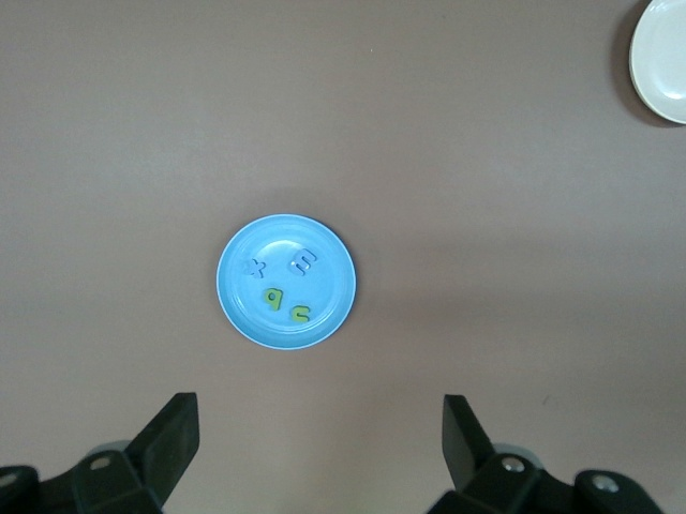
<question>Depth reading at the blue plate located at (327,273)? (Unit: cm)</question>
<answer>61.7cm</answer>
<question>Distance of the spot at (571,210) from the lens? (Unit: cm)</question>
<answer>62.2cm</answer>
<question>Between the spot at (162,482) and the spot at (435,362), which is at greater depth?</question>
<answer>the spot at (435,362)</answer>
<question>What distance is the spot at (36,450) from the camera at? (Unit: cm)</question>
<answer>65.0cm</answer>
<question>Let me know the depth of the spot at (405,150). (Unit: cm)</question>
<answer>60.0cm</answer>
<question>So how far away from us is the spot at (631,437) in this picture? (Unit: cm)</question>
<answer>68.2cm</answer>
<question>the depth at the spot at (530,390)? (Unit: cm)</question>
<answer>66.3cm</answer>
